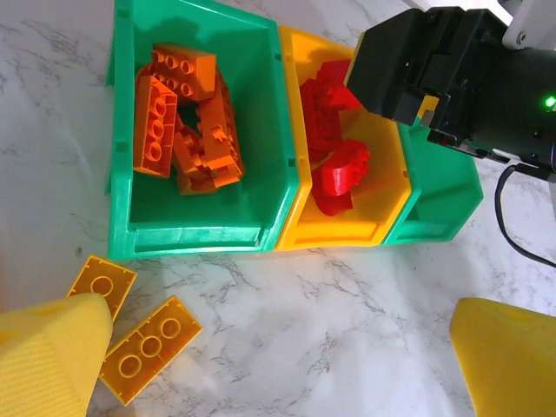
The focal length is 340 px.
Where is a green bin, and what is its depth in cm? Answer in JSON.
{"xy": [145, 210], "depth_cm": 25.8}
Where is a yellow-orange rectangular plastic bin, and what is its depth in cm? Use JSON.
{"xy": [383, 193], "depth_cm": 31.8}
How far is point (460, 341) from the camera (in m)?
0.093
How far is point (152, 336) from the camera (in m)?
0.221
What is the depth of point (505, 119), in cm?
17.1
